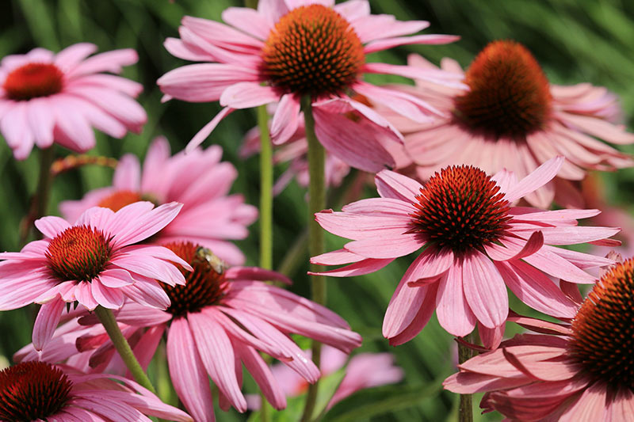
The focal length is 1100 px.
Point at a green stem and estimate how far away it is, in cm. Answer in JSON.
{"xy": [265, 191], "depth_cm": 42.3}
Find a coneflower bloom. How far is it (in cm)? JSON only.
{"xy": [463, 249], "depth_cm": 31.9}
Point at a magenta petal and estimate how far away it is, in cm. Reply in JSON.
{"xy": [217, 357], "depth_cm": 31.9}
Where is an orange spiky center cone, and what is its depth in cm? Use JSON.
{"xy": [312, 53], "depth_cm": 37.8}
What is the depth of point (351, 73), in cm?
39.2
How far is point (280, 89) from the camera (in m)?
0.383
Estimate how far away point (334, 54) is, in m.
0.386
